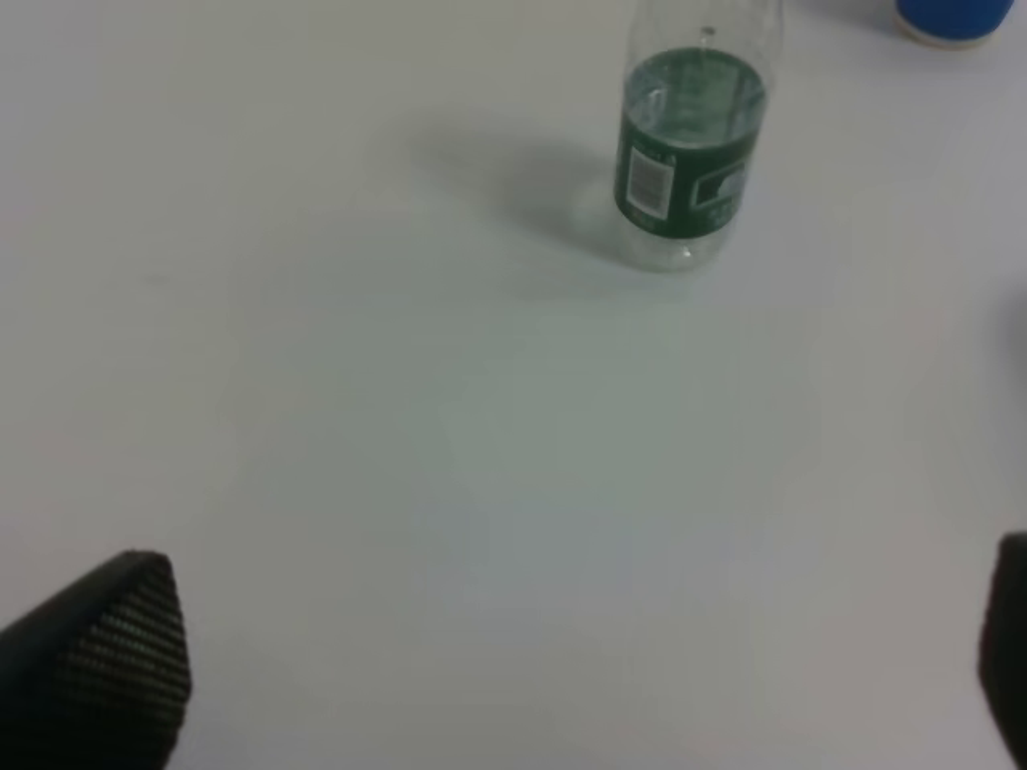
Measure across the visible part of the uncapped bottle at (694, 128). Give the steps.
Physical size ≈ 5.6 cm
Edge pixels: (622, 108), (754, 146)
Size in the image = √((754 − 622)² + (146 − 108)²) = 137 px
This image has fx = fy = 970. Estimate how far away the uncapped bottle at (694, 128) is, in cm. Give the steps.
Depth = focal length × physical size / size in the image = 970 × 5.6 / 137 = 39.6 cm
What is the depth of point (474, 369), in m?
0.406
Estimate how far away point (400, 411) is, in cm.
39.3
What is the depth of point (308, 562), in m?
0.352
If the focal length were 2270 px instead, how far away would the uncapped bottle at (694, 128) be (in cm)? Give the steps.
Depth = focal length × physical size / size in the image = 2270 × 5.6 / 137 = 92.8 cm
